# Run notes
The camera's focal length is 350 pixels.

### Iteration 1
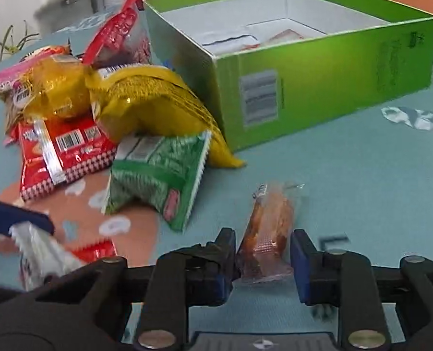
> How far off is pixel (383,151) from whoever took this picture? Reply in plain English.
Around 22.0 centimetres.

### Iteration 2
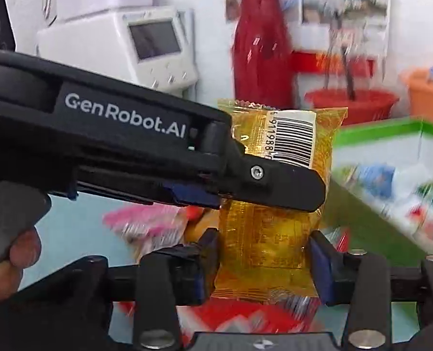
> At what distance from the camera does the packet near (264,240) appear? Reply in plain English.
About 13.0 centimetres from the camera.
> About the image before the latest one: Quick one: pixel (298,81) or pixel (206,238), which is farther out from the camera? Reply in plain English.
That's pixel (298,81).
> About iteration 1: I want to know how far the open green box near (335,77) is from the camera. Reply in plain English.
Roughly 23.5 centimetres from the viewpoint.

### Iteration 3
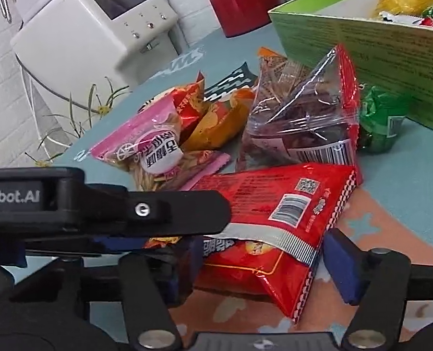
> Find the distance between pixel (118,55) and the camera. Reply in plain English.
The camera is 73.5 centimetres from pixel (118,55).
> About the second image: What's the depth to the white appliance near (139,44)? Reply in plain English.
Roughly 78.3 centimetres.
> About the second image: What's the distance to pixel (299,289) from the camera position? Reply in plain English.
The camera is 13.0 centimetres from pixel (299,289).
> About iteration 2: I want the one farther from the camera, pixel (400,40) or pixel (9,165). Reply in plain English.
Looks like pixel (400,40).
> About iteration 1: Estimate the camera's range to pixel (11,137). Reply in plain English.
I'd estimate 30.7 centimetres.
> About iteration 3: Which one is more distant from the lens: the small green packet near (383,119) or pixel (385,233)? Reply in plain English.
The small green packet near (383,119) is farther.
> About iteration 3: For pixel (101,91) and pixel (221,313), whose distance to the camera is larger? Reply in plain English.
Pixel (101,91) is the more distant one.
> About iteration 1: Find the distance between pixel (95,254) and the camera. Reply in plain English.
Its depth is about 18.4 centimetres.
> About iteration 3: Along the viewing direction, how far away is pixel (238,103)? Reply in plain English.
27.7 centimetres from the camera.
